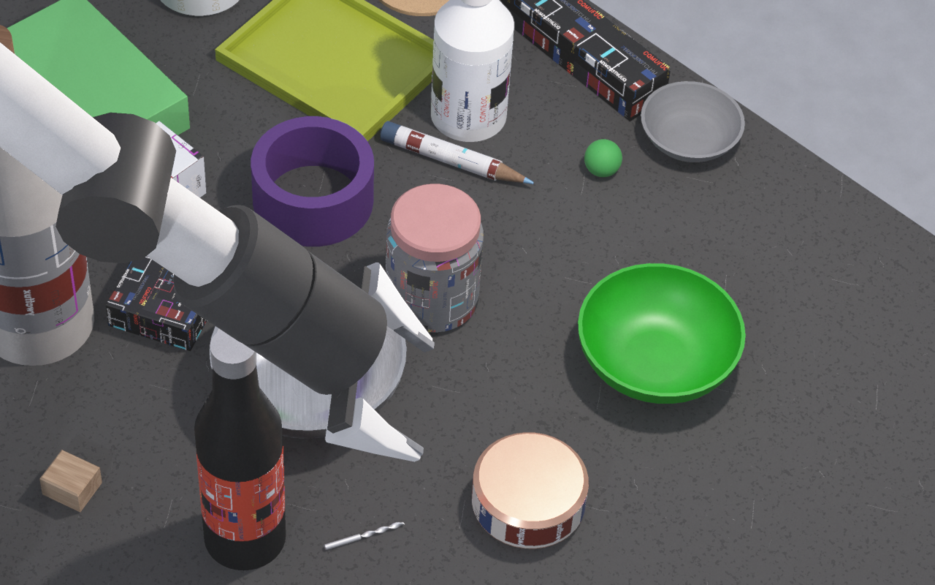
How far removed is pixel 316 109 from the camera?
1.93 metres

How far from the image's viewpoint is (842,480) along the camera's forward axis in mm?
1733

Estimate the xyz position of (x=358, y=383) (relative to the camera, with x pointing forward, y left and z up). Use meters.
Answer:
(1.764, 0.084, -0.070)

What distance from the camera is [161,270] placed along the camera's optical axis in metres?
1.79

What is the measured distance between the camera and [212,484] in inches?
62.37

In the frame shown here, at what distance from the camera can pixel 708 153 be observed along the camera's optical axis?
1927 mm

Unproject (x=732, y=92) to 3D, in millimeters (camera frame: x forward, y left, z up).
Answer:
(3230, -373, 282)

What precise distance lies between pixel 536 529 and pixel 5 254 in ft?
1.42

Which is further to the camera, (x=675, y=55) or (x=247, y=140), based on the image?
(x=675, y=55)

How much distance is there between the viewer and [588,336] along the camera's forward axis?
1781mm

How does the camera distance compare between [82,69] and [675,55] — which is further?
[675,55]

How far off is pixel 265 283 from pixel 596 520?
0.55m

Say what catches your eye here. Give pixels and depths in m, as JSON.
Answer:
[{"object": "bowl", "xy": [661, 333], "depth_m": 1.808}]

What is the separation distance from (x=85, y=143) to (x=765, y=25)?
227.2 centimetres

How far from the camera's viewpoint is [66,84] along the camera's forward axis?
1.90 m

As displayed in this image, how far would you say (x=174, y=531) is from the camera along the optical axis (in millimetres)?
1680

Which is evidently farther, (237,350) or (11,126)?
(237,350)

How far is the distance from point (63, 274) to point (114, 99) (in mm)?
237
